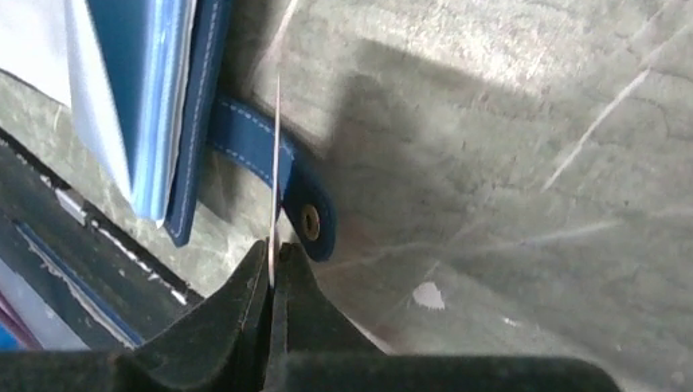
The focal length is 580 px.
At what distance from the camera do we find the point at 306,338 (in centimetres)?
8.3

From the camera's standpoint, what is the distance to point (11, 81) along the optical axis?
29.3 cm

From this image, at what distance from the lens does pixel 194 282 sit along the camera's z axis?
9.72 inches

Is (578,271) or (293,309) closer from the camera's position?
(293,309)

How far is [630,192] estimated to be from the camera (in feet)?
0.38

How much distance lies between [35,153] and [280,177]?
0.21 meters

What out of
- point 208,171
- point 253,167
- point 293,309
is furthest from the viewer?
point 208,171

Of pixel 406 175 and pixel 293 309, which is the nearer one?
pixel 293 309

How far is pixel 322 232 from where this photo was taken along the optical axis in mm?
166

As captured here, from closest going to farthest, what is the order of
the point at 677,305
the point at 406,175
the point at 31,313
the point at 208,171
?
the point at 677,305 → the point at 406,175 → the point at 208,171 → the point at 31,313

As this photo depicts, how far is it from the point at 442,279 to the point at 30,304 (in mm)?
376

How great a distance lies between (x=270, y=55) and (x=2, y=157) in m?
0.27

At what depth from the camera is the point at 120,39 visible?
16.8 cm

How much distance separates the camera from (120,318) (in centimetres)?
31.8

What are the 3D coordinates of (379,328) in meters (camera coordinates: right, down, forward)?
(0.010, 0.040, 0.181)

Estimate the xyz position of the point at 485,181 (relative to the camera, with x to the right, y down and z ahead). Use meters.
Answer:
(0.031, -0.003, 0.137)

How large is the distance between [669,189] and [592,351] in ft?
0.14

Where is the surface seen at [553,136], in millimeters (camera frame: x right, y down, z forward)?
(42, -12, 122)

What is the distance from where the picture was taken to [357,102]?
5.93 inches

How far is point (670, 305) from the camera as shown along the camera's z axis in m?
0.12

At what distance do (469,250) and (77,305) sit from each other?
283 mm

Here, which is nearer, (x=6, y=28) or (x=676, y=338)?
(x=676, y=338)
